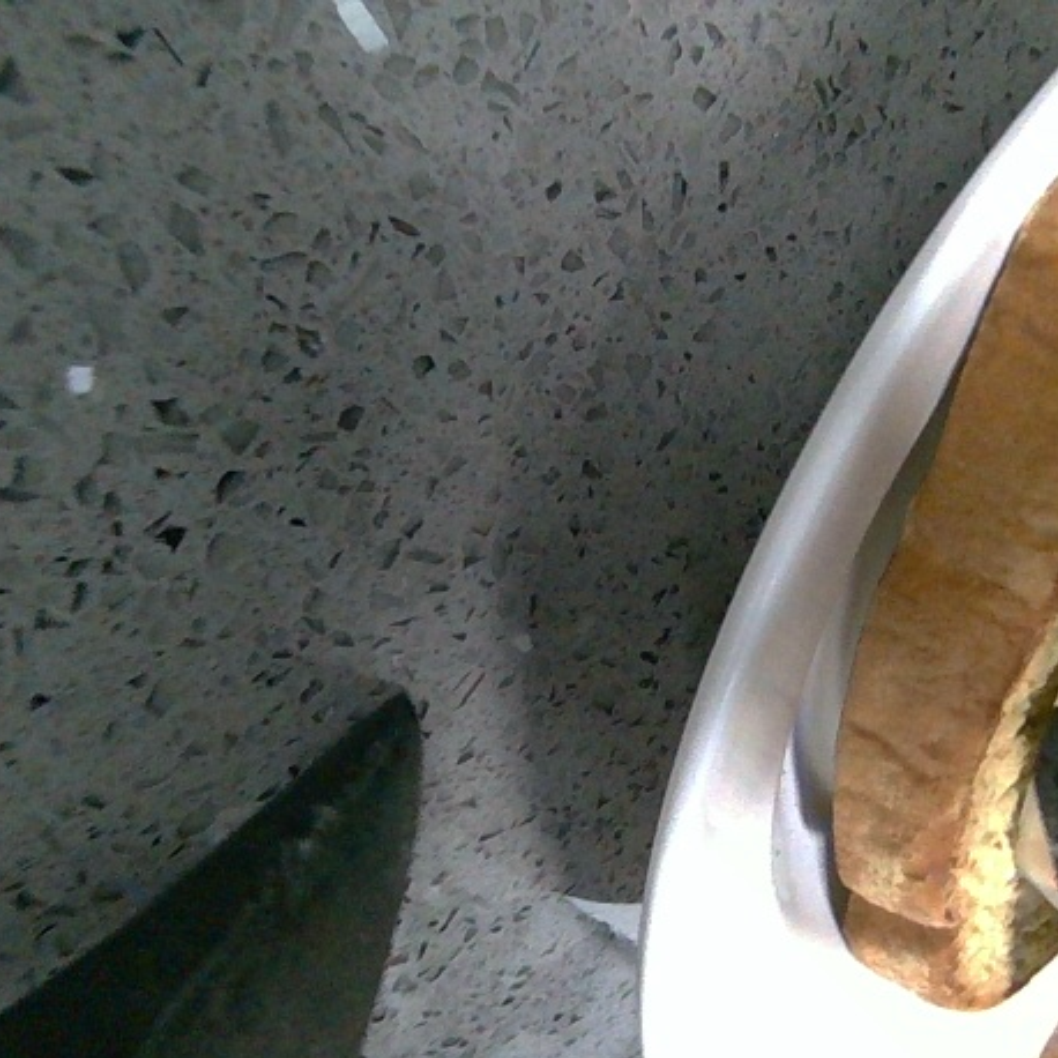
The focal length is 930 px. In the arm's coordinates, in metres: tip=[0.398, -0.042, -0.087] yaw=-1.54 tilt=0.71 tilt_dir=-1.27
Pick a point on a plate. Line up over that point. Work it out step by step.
Plate: pixel (763, 1015)
Going straight down, the gripper lands at: (620, 706)
Offset right in the picture ≈ 0.011 m
Offset up in the picture ≈ -0.042 m
Picture right, in the arm's axes = (cos(yaw), sin(yaw)) = (cos(-1.54), sin(-1.54)) = (0.031, -1.000)
Picture up, in the arm's axes = (-sin(yaw), cos(yaw)) = (1.000, 0.031)
Move = offset right × picture right + offset up × picture up = 0.011 × (0.031, -1.000) + (-0.042) × (1.000, 0.031) = (-0.042, -0.012) m
Goal = tip + move = (0.398, -0.042) + (-0.042, -0.012) = (0.356, -0.054) m
Length of the move = √((-0.042)² + (-0.012)²) = 0.044 m
Lined up before moving (within 0.02 m)? 0.044 ≥ 0.02, so no
